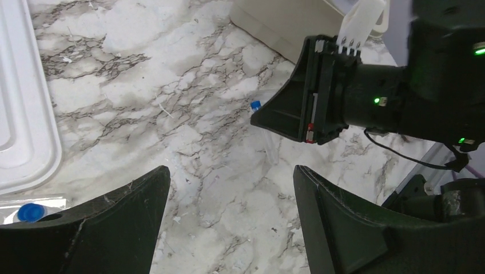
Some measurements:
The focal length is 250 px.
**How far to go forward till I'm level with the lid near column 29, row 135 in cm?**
The lid near column 29, row 135 is 7.5 cm ahead.

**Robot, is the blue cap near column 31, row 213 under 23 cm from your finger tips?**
yep

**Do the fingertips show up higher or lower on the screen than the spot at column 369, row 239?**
The fingertips are higher in the image.

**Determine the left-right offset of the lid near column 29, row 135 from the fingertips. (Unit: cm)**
Looks like 19.9 cm to the left.

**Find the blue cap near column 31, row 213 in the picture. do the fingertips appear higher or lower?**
The fingertips are higher in the picture.

